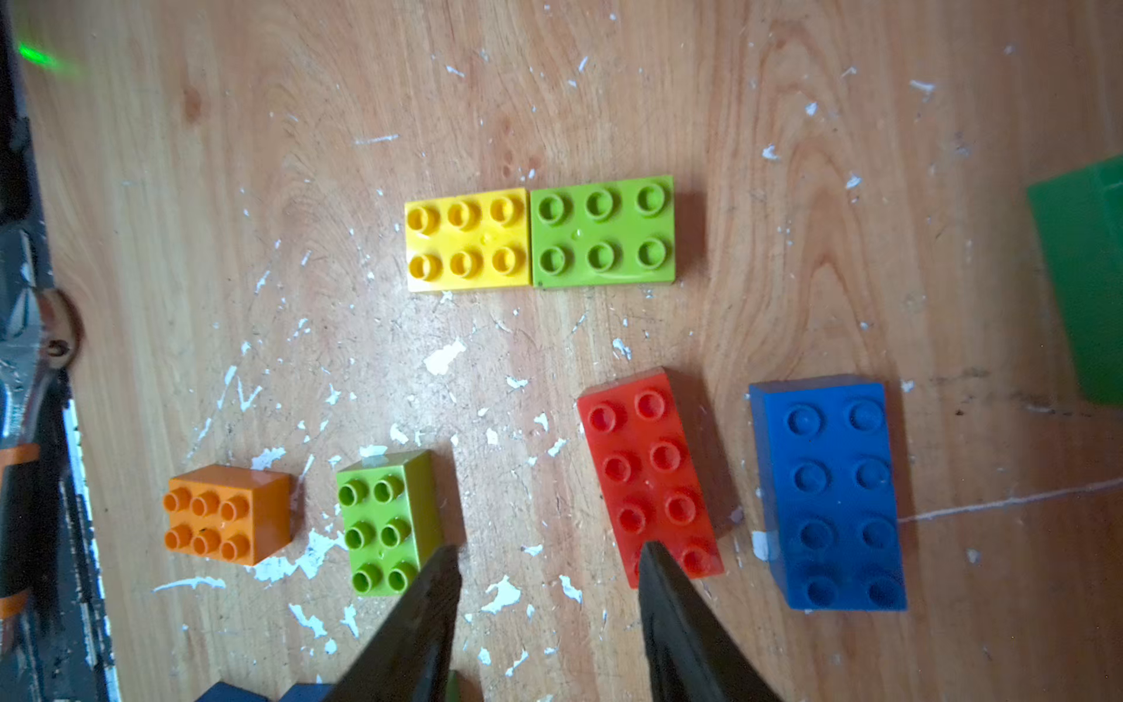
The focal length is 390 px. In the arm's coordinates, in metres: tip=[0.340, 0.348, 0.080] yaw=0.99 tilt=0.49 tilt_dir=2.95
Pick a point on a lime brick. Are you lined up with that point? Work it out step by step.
Lime brick: pixel (602, 230)
Where the gripper would land: (584, 477)
Offset right in the picture ~ 0.008 m
Offset up in the picture ~ 0.085 m
Picture right, in the arm's axes = (cos(yaw), sin(yaw)) = (cos(0.99), sin(0.99)) = (0.549, 0.836)
Picture up, in the arm's axes = (-sin(yaw), cos(yaw)) = (-0.836, 0.549)
Move = offset right * picture right + offset up * picture up = 0.008 * (0.549, 0.836) + 0.085 * (-0.836, 0.549) = (-0.067, 0.053) m
New position = tip + move = (0.340, 0.348) + (-0.067, 0.053) = (0.273, 0.401) m
Length of the move = sqrt((-0.067)**2 + 0.053**2) = 0.085 m
Lined up (within 0.02 m)? 0.085 >= 0.02, so no
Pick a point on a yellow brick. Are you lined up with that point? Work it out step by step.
Yellow brick: pixel (465, 239)
Where the gripper would land: (584, 477)
Offset right in the picture ~ -0.042 m
Offset up in the picture ~ 0.085 m
Picture right, in the arm's axes = (cos(yaw), sin(yaw)) = (cos(0.99), sin(0.99)) = (0.549, 0.836)
Picture up, in the arm's axes = (-sin(yaw), cos(yaw)) = (-0.836, 0.549)
Move = offset right * picture right + offset up * picture up = -0.042 * (0.549, 0.836) + 0.085 * (-0.836, 0.549) = (-0.094, 0.012) m
New position = tip + move = (0.340, 0.348) + (-0.094, 0.012) = (0.246, 0.360) m
Length of the move = sqrt((-0.094)**2 + 0.012**2) = 0.095 m
Lined up (within 0.02 m)? 0.095 >= 0.02, so no
